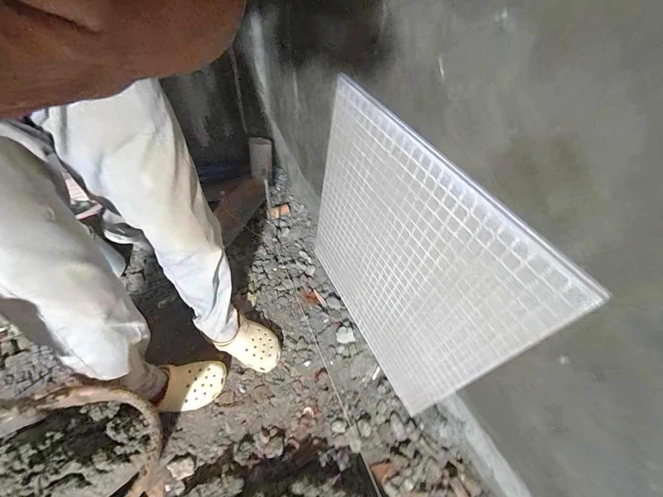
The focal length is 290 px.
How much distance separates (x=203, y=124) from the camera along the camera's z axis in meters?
1.063

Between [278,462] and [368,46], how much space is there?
87.4 cm

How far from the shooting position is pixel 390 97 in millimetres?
496

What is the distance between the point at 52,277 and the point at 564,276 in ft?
2.076

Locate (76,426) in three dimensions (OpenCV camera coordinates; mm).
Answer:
(-439, 307, 495)

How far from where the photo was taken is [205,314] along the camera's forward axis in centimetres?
69.0

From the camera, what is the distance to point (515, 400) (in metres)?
0.452

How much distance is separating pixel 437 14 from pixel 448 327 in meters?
0.474

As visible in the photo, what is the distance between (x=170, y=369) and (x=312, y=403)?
36.5 centimetres

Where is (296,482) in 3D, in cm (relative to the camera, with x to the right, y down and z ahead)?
(-7.2, 48.7, 59.8)

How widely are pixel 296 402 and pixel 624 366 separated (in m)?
0.662

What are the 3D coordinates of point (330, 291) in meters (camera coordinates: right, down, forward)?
(-0.002, 0.143, 0.951)

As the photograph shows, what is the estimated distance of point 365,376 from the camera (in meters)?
0.787

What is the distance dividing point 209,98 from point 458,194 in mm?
1004

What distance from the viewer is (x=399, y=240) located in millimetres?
576

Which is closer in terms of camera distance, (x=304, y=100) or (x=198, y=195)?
(x=198, y=195)

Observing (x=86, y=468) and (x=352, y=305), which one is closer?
(x=86, y=468)

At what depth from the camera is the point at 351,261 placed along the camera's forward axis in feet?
2.603

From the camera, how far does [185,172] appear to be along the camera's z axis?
1.521 feet

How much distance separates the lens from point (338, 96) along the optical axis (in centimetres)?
63.4

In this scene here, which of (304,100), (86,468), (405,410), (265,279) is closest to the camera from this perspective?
(86,468)

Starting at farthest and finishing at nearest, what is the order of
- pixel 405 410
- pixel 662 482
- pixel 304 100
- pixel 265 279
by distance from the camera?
pixel 265 279 → pixel 304 100 → pixel 405 410 → pixel 662 482

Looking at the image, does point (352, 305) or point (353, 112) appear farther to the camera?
point (352, 305)
